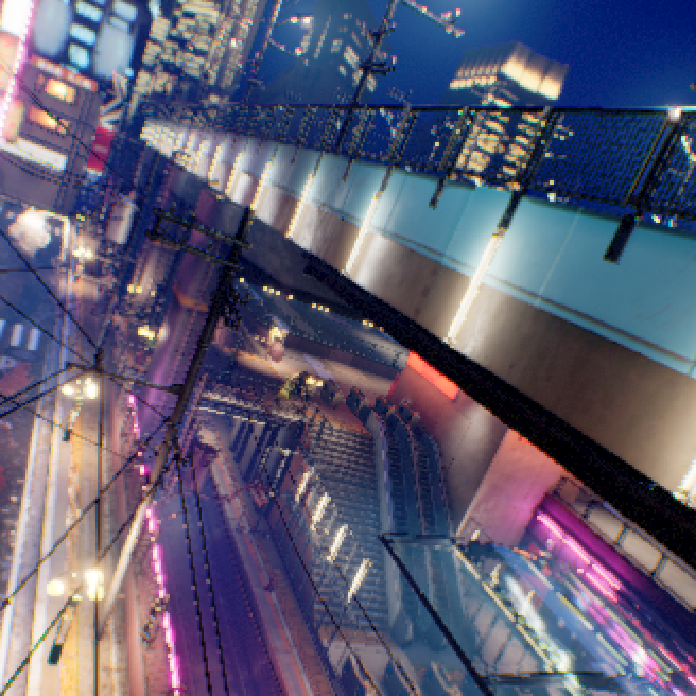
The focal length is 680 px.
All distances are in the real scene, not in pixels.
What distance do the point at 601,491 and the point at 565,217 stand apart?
5.13 m

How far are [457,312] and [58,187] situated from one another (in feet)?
218

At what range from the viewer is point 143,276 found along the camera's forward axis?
4115cm

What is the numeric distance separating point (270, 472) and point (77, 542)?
1935 cm

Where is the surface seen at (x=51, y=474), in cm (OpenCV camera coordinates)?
(-915, 399, 2066)

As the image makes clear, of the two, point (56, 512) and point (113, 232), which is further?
point (113, 232)

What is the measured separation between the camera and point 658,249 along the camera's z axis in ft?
26.0

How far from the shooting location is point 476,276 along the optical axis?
35.5ft

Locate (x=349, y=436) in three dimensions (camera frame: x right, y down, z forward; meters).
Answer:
(0.07, 4.93, 36.54)

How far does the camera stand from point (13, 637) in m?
14.0

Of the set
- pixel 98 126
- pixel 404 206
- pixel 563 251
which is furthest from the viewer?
pixel 98 126

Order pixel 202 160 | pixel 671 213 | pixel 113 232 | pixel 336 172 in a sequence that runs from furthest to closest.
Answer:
pixel 202 160, pixel 113 232, pixel 336 172, pixel 671 213

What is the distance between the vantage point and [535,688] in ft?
98.9

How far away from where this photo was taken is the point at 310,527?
102 ft

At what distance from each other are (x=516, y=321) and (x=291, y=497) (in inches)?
1043

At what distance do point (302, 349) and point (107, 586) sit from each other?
3502cm

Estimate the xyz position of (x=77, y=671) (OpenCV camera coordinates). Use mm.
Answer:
(-5625, 6771, 13517)

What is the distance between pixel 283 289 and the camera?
98.9 feet

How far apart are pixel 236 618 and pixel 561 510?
17.6 meters

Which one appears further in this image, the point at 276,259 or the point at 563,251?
the point at 276,259

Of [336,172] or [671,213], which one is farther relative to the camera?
[336,172]

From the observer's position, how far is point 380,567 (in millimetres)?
32557

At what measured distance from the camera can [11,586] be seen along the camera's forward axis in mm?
15514
